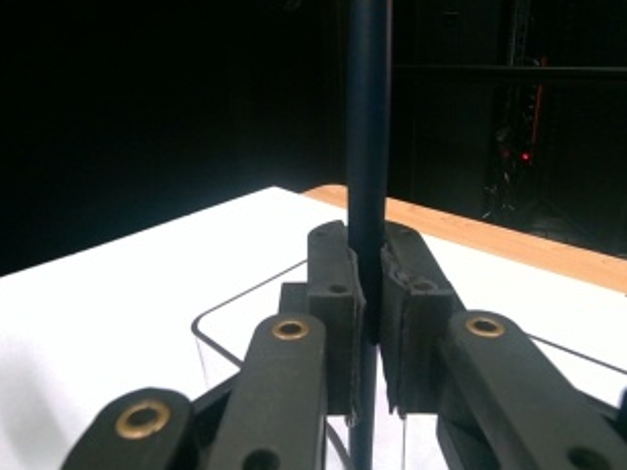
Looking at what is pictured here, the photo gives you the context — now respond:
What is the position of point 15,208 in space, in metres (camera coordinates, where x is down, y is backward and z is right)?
(-0.045, -0.744, -0.499)

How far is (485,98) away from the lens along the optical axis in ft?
4.552

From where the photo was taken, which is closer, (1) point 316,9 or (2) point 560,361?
(2) point 560,361

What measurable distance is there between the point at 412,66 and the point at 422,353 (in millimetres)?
1282

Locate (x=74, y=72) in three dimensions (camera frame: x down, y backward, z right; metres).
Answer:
(-0.284, -0.770, -0.416)

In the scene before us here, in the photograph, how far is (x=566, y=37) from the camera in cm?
149.2

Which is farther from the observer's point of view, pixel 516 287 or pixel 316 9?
pixel 316 9

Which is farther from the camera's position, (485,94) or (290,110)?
(485,94)

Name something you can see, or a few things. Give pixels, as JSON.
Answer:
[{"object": "stick", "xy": [369, 141]}]

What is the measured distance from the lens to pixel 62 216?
2.645ft

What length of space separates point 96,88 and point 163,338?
0.672m

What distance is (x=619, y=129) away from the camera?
137.8 centimetres

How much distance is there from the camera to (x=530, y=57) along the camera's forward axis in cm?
166.8

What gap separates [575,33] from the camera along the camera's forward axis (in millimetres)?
1446

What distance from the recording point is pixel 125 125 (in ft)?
2.823

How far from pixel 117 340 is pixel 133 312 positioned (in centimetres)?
3.3

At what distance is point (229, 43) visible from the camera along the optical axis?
40.78 inches

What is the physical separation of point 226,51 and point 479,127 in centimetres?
84.6
